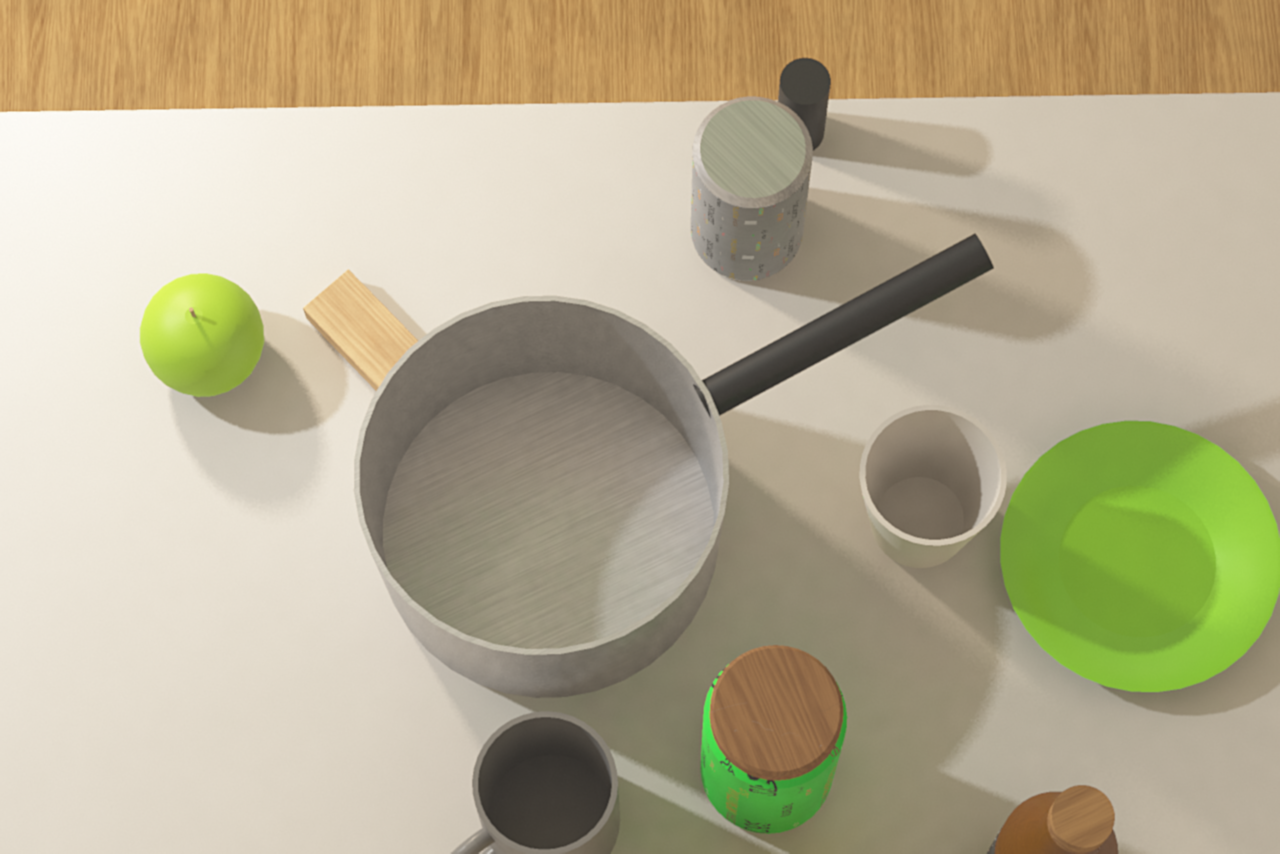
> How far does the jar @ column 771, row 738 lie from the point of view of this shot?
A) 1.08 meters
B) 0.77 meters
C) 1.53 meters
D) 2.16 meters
C
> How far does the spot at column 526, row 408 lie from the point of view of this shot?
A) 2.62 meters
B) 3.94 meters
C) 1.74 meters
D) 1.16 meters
C
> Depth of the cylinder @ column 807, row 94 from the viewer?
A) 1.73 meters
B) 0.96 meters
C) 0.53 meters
A
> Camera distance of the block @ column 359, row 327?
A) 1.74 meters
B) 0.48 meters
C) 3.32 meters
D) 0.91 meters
A
